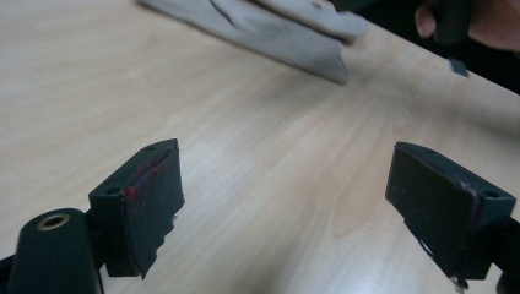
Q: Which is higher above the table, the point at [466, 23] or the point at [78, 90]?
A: The point at [466, 23].
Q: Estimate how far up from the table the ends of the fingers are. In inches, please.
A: 2 in.
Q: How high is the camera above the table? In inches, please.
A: 5 in.
